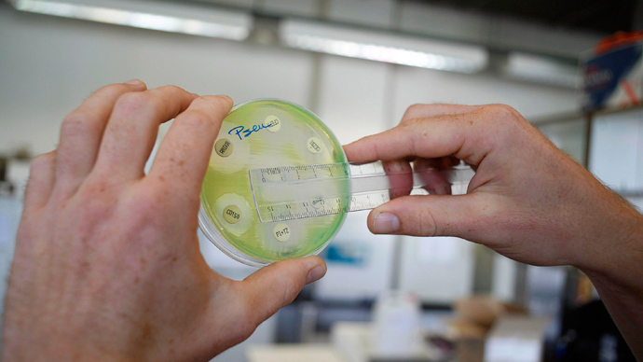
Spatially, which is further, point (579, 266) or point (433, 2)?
point (433, 2)

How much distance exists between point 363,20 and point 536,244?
4.32 meters

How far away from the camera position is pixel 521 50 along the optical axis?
5.04 m

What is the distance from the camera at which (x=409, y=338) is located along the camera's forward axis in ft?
8.81

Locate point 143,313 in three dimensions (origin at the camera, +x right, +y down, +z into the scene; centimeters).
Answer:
(-22, 16, 52)

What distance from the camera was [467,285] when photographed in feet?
16.8

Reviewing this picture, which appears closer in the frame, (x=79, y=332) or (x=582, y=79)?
(x=79, y=332)

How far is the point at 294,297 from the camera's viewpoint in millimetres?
643

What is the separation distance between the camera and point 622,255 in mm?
797

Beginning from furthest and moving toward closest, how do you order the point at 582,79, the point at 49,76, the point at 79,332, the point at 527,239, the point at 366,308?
the point at 366,308, the point at 49,76, the point at 582,79, the point at 527,239, the point at 79,332

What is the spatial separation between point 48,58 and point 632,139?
4.55m

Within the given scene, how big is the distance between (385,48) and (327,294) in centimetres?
263

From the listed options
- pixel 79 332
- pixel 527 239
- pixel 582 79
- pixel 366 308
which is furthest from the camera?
pixel 366 308

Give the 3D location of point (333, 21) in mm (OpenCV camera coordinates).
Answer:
(98, -1334, 3580)

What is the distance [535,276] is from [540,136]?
229cm

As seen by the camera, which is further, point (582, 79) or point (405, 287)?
point (405, 287)

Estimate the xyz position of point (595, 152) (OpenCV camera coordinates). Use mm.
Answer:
(1236, -128, 1920)

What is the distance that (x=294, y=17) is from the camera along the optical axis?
3535mm

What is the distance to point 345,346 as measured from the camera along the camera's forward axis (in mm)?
3039

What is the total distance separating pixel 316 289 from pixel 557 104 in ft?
12.9

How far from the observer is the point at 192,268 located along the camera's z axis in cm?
55

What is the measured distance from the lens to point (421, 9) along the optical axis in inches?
191

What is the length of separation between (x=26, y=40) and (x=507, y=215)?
181 inches
